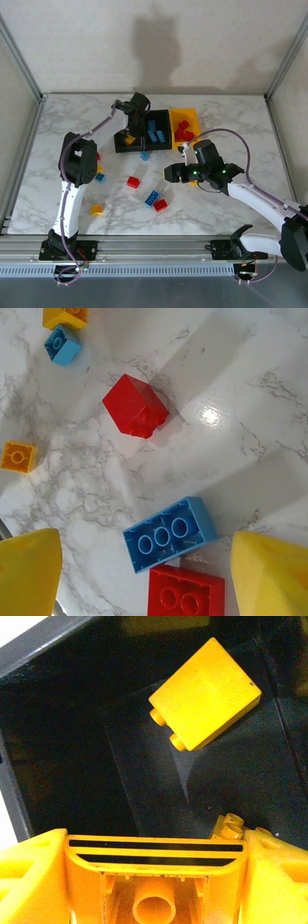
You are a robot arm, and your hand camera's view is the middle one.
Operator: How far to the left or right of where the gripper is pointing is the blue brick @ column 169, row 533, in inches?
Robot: Right 0.6 inches.
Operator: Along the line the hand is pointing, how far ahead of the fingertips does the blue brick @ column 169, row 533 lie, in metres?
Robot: 0.097 metres.
